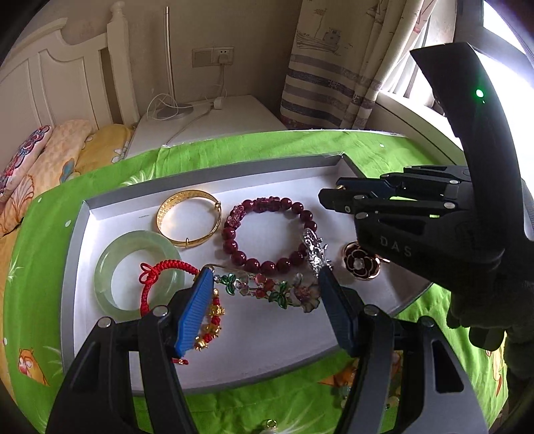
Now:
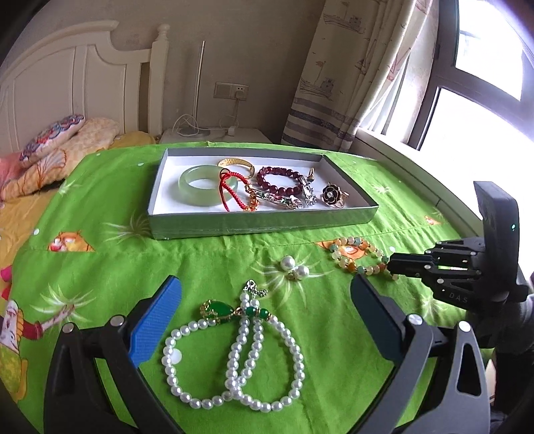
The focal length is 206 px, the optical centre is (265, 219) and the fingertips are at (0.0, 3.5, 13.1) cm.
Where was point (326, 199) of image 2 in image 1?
[351, 268]
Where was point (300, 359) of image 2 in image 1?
out of view
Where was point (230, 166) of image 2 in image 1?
[180, 208]
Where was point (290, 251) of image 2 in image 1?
[277, 408]
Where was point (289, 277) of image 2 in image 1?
out of view
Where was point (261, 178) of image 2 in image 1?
[231, 237]
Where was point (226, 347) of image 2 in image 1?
out of view
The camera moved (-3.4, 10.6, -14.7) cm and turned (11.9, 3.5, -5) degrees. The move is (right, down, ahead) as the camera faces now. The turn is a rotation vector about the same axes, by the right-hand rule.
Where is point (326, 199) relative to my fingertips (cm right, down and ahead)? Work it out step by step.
Same point in image 1: (351, 268)
Lens distortion: small
Without the rotation = (351, 268) rotated by (-11.9, -3.5, 5) degrees = (336, 322)
Shift in y = 322 - 199 = 123 px
Pixels from centre = 322 - 219 = 103 px
Depth = (focal length · move down - pixels from centre · move ahead) / shift = (206 · 10.6 - 103 · (-14.7)) / 123 = (2183.6 - (-1514.1)) / 123 = 3697.7 / 123 = 30.1 cm
Right of the camera ≈ 9.1 cm
Down from the camera ≈ -3.1 cm
Offset = (right, down, depth) - fingertips = (9.1, -3.1, 30.1) - (0.0, 3.5, 13.1) = (9.1, -6.6, 17.0) cm
Between the fingers? no
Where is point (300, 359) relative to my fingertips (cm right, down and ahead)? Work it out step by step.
Same point in image 1: out of view, so can't triangulate
Depth by eye ≈ 12.1 cm
Right of the camera ≈ 2.5 cm
Down from the camera ≈ 10.0 cm
Offset = (right, down, depth) - fingertips = (2.5, 10.0, 12.1) - (0.0, 3.5, 13.1) = (2.5, 6.5, -1.0) cm
Between the fingers? no
